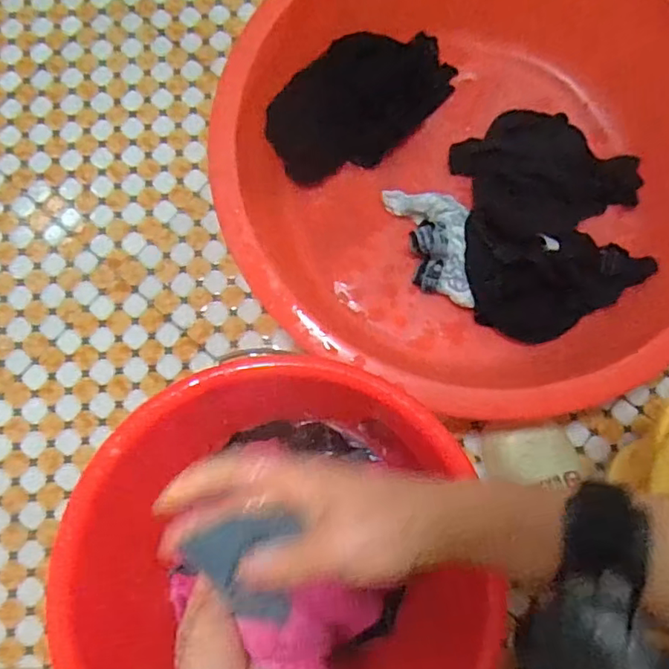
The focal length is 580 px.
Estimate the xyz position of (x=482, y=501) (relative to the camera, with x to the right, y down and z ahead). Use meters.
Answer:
(0.072, 0.081, 0.283)

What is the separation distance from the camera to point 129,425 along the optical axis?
43.1 centimetres

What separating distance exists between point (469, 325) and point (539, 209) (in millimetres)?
162

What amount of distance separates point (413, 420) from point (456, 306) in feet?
1.052

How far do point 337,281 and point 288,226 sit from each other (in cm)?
9.6

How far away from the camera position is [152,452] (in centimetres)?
43.2

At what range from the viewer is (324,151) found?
780 millimetres

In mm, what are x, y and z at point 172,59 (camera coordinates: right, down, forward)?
(-236, -400, 851)

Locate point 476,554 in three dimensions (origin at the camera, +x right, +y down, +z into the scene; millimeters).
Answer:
(68, 105, 280)

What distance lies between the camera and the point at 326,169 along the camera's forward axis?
0.789m

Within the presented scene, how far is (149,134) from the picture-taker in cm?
81.7

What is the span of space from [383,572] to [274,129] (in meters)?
0.603

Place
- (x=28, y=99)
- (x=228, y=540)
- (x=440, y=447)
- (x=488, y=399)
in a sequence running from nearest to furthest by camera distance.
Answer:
(x=228, y=540)
(x=440, y=447)
(x=488, y=399)
(x=28, y=99)

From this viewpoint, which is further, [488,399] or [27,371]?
[27,371]

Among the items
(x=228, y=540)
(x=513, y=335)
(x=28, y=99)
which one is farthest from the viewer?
(x=28, y=99)

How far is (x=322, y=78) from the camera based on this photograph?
74.2 cm

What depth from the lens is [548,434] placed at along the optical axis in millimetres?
663

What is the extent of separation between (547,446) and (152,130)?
0.665 meters

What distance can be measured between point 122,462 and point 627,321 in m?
0.582

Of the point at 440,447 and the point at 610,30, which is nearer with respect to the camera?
the point at 440,447

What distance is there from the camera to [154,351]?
743 mm

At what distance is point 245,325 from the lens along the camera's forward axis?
74.8 cm

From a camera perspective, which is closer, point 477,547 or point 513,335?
point 477,547
